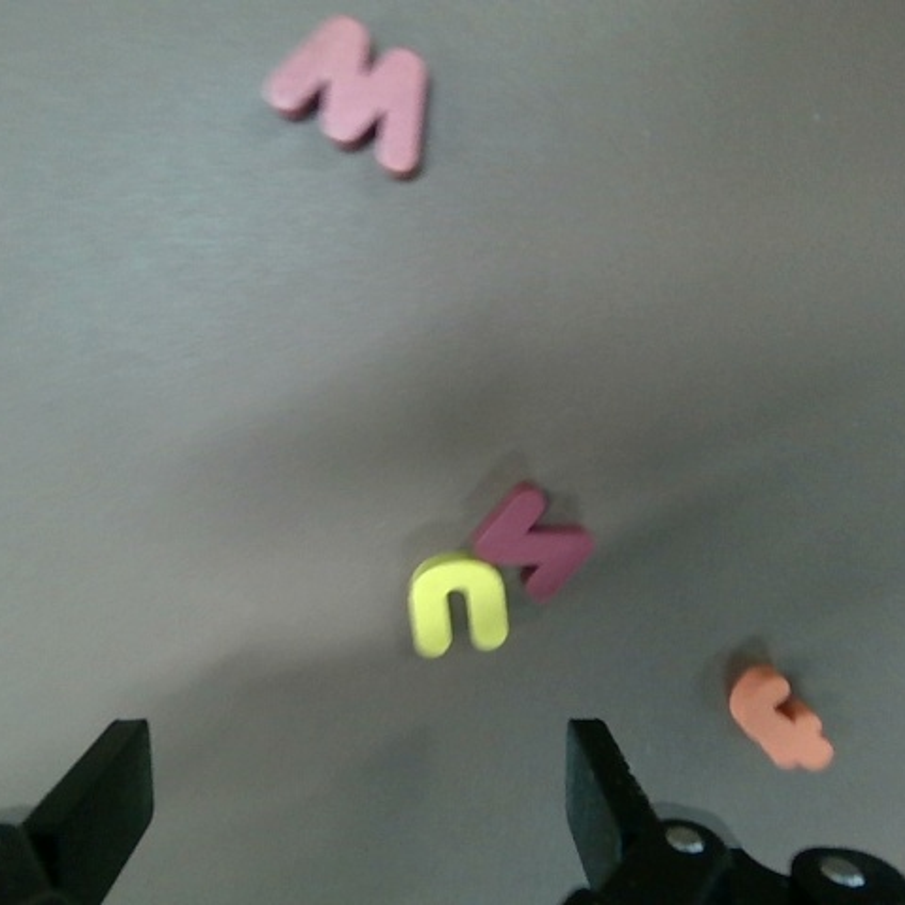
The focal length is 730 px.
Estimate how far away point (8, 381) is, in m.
0.173
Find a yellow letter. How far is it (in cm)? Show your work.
Location: (447, 574)
Opposite edges: (410, 609), (504, 596)
Span in pixels = √((504 - 410)² + (609 - 596)²) = 95 px
Real span ≈ 2.3 cm
Distance from the camera = focal length × real span / span in pixels = 730 × 2.3 / 95 = 17.7 cm
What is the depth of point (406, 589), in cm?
18.7
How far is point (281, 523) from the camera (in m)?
0.182
